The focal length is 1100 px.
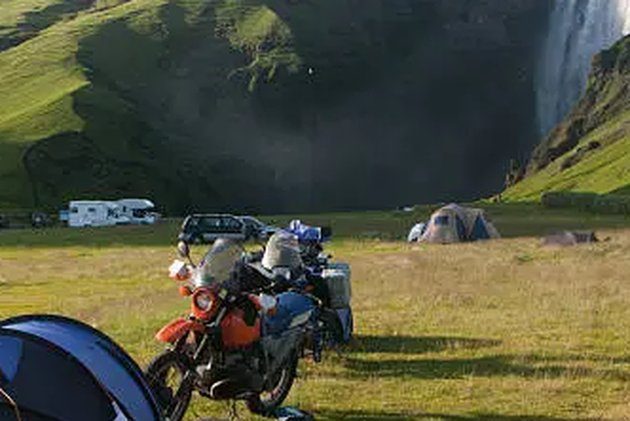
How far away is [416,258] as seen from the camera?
143 ft

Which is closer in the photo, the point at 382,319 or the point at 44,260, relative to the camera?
the point at 382,319

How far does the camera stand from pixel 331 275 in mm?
20718

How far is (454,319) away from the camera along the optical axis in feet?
81.7

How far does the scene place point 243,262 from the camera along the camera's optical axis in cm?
1407

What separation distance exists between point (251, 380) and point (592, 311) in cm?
1402

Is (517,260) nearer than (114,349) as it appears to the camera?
No

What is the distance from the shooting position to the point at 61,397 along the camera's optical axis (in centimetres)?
1092

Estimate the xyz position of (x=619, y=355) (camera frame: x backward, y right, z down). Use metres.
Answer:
(-19.94, 5.56, 2.65)

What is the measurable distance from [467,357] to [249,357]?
700 centimetres

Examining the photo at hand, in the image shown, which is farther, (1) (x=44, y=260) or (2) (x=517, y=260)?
(1) (x=44, y=260)

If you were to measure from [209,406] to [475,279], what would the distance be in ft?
62.2

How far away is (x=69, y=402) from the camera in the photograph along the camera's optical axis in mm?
10909

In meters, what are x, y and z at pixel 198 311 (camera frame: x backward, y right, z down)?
(-13.48, -1.43, 1.24)

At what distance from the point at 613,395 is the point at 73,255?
1672 inches

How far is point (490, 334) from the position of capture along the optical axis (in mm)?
22488

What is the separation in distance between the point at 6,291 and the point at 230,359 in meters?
24.8

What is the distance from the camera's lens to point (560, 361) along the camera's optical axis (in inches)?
762

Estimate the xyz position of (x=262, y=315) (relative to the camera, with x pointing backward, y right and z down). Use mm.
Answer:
(-14373, -680, 1377)

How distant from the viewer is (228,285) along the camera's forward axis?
13735mm

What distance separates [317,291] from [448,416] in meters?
5.59

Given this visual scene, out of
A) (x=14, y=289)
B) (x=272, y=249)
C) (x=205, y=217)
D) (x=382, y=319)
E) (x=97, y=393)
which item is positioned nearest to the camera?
(x=97, y=393)

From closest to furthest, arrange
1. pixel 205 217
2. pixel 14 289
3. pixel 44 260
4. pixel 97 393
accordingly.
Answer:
pixel 97 393, pixel 14 289, pixel 44 260, pixel 205 217
